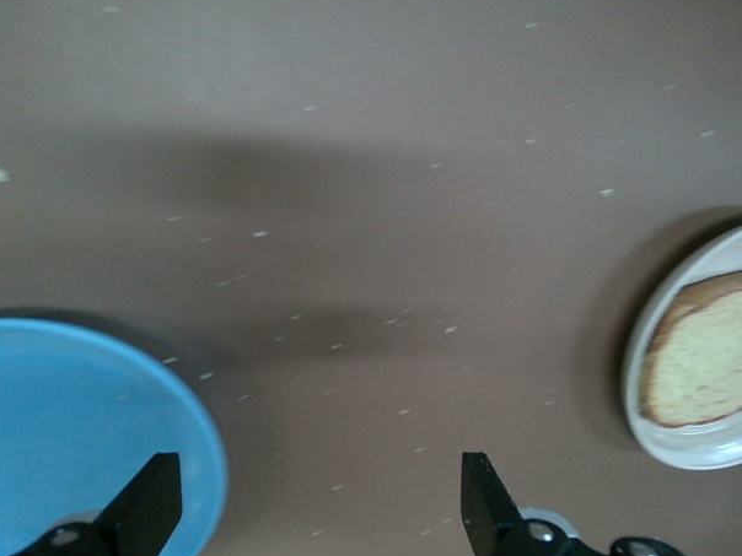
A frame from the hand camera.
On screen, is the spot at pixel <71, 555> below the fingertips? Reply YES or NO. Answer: YES.
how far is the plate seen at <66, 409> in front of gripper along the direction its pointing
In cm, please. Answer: Only counting the approach direction, the plate seen at <66, 409> is forward of the fingertip plane by 9.6 centimetres.
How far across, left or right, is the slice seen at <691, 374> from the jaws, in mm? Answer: For the fingers to line up with the slice seen at <691, 374>, the hand should shift 249 millimetres to the right.
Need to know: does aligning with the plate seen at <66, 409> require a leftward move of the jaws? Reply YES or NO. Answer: YES
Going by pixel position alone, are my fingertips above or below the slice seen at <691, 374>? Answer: In the picture, the fingertips are below the slice seen at <691, 374>.
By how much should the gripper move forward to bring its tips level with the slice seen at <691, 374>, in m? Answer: To be level with the slice seen at <691, 374>, the gripper must still advance 0.168 metres.
